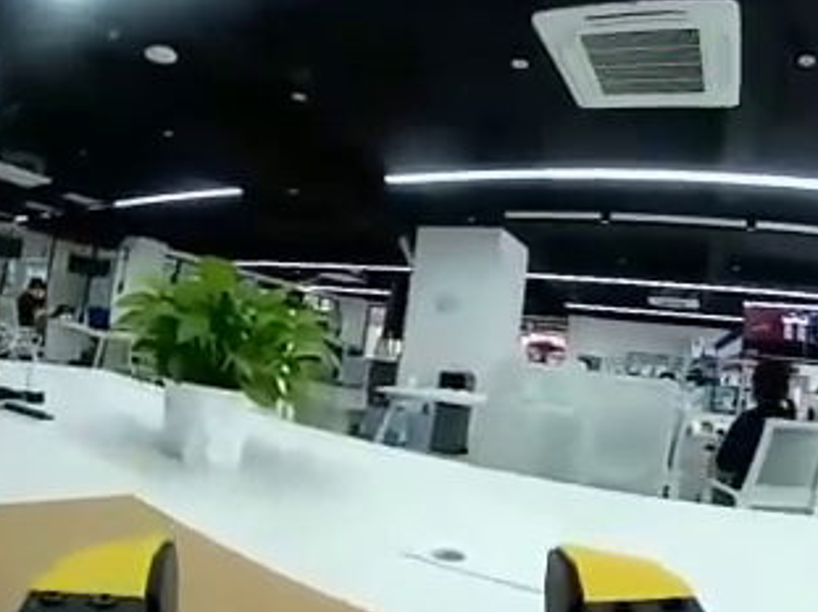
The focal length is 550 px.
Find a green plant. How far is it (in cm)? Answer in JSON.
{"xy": [209, 327], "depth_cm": 80.5}
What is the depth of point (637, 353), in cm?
481.8
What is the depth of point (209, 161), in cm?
469.2
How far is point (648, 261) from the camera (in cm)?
498.1
